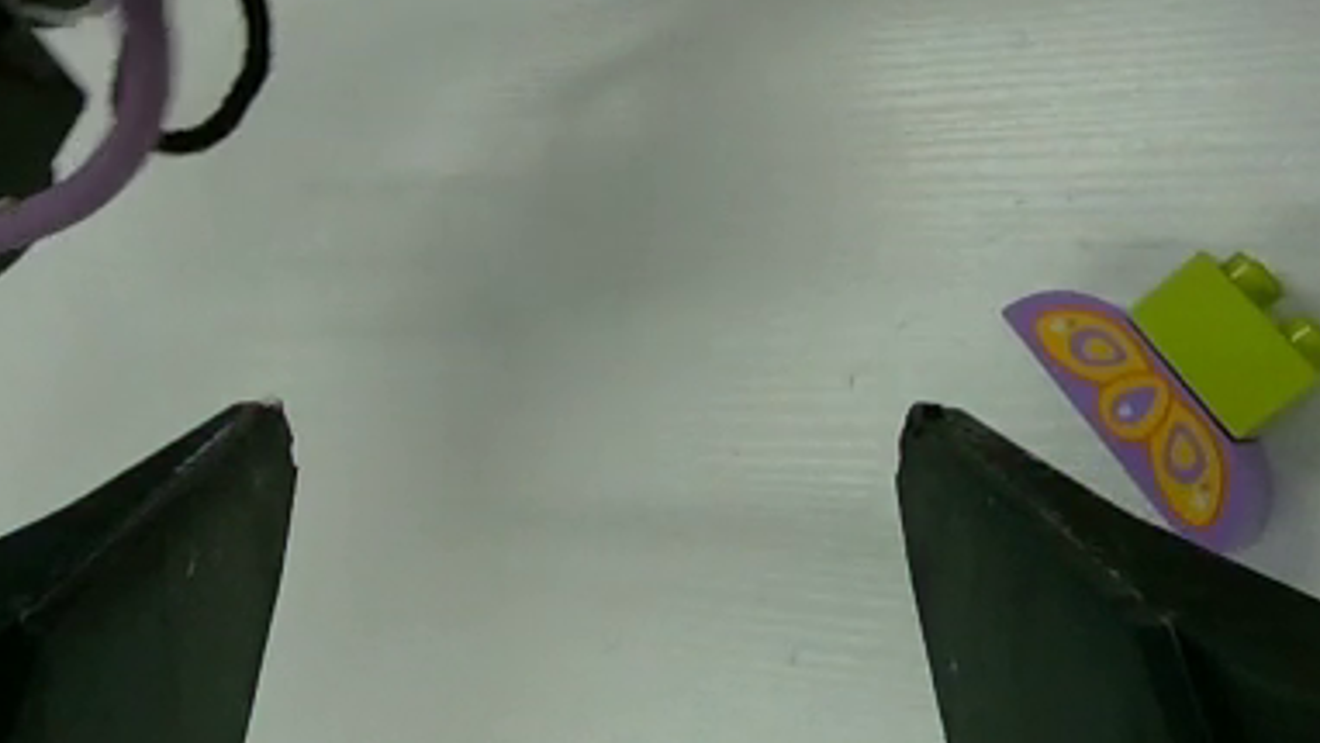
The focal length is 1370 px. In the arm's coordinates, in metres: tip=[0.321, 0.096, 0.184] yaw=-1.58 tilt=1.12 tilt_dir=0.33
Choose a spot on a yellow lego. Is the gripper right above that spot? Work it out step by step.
Yellow lego: pixel (1249, 361)
Going straight down, the gripper lands at: (1073, 447)
Error right in the image: about 0.042 m
Error up in the image: about 0.015 m
Image right, in the arm's axes = (cos(yaw), sin(yaw)) = (cos(-1.58), sin(-1.58)) = (-0.009, -1.000)
Image up, in the arm's axes = (-sin(yaw), cos(yaw)) = (1.000, -0.009)
Move = error right * image right + error up * image up = 0.042 * (-0.009, -1.000) + 0.015 * (1.000, -0.009) = (0.015, -0.042) m
New position = tip + move = (0.321, 0.096) + (0.015, -0.042) = (0.336, 0.054) m
Length of the move = sqrt(0.015^2 + (-0.042)^2) = 0.045 m
Lined up (within 0.02 m)? 0.045 >= 0.02, so no
